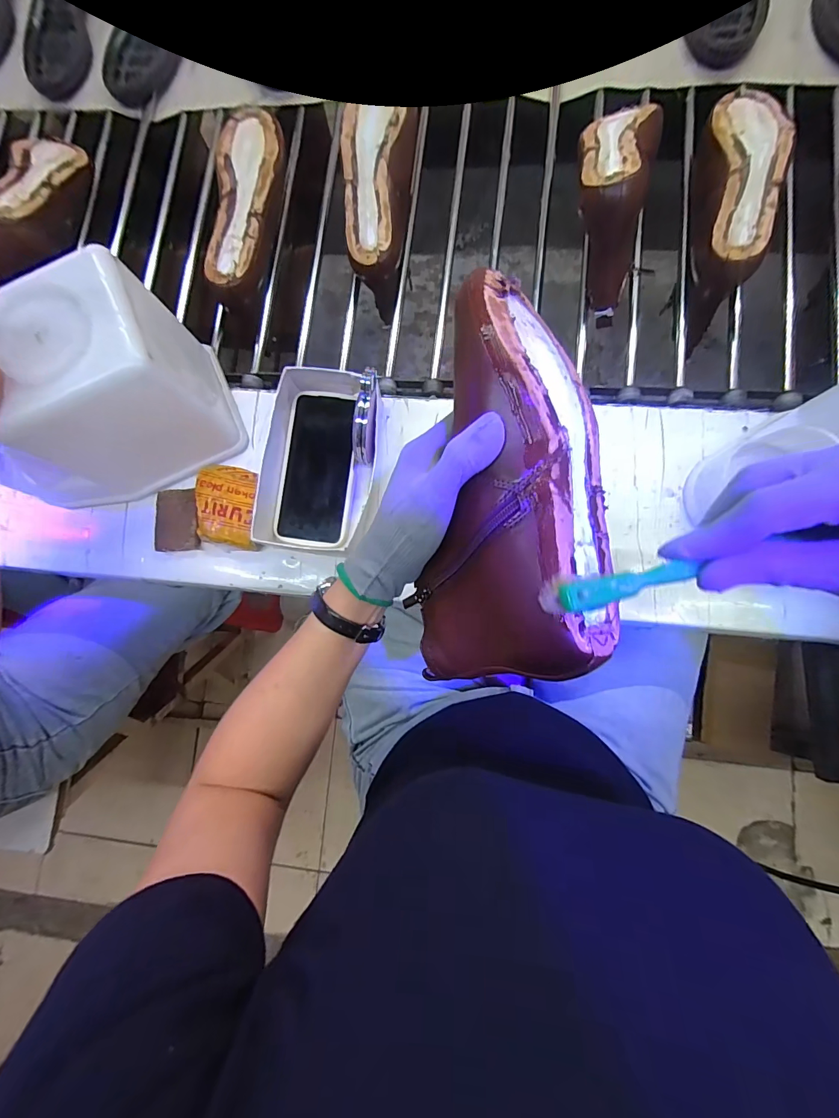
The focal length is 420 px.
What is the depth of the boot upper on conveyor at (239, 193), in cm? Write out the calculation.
Edge pixels: (256, 108), (235, 304)
Physical size ≈ 25.0 cm
Size in pixels = √((256 - 235)² + (304 - 108)²) = 197 px
Depth = focal length · physical size / size in pixels = 420 · 25.0 / 197 = 53.3 cm
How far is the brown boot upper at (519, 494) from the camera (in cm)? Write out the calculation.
Edge pixels: (488, 269), (485, 678)
Physical size ≈ 24.1 cm
Size in pixels = √((488 - 485)² + (678 - 269)²) = 409 px
Depth = focal length · physical size / size in pixels = 420 · 24.1 / 409 = 24.7 cm
